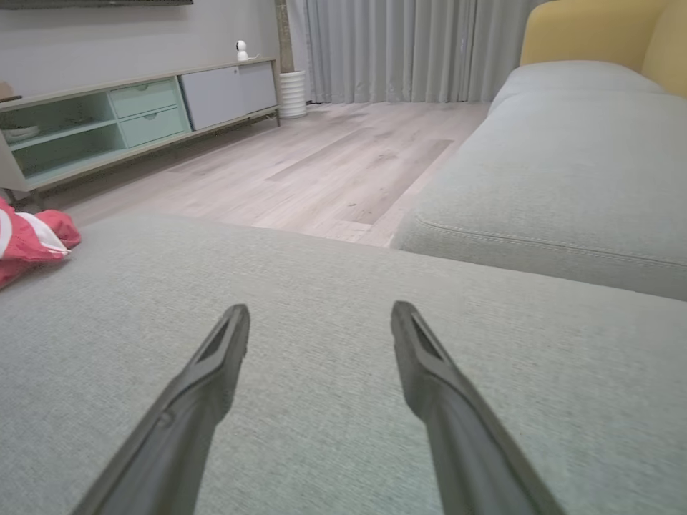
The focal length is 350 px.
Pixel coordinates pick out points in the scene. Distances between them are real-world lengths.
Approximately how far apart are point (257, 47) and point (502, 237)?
3223mm

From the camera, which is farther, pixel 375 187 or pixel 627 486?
pixel 375 187

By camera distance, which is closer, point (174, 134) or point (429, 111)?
point (174, 134)

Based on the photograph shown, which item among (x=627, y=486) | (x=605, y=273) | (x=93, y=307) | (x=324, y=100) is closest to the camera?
(x=627, y=486)

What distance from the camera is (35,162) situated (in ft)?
5.508

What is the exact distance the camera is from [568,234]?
0.433 meters

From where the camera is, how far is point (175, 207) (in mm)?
1534

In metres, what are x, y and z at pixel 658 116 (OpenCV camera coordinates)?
(0.676, -0.301, 0.806)

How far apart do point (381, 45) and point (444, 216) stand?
136.20 inches

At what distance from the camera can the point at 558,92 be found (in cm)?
112.4

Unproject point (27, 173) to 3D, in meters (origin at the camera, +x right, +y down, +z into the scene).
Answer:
(-1.529, -0.414, 1.590)

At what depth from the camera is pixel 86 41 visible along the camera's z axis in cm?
188.1

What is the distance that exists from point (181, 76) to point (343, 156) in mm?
1062

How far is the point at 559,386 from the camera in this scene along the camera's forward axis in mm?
193

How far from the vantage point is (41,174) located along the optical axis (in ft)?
5.202

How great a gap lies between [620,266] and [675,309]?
15.3cm

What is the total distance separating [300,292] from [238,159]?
2092 mm

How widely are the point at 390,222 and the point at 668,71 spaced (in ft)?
4.248

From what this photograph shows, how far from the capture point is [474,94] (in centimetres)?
323.7

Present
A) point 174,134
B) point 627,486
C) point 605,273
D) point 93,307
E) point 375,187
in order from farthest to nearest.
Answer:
1. point 174,134
2. point 375,187
3. point 605,273
4. point 93,307
5. point 627,486

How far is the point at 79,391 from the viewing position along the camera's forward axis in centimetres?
20.4

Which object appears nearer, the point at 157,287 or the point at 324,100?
the point at 157,287

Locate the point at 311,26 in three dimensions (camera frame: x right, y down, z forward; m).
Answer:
(-0.318, -2.262, 3.585)
